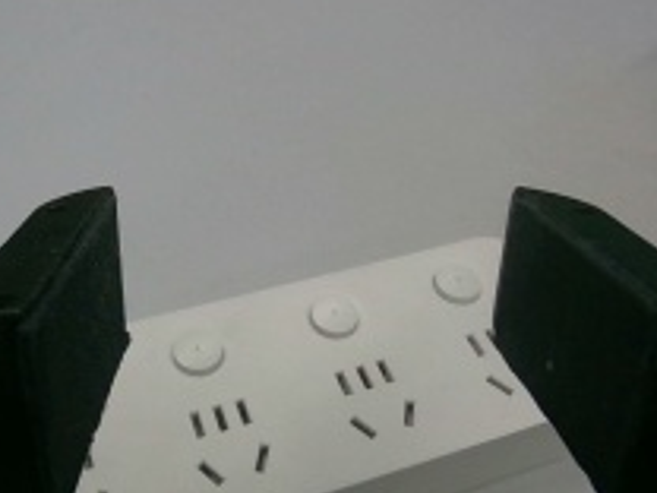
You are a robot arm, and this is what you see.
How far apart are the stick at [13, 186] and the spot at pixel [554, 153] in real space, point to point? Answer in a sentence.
I can't find the stick in this picture.
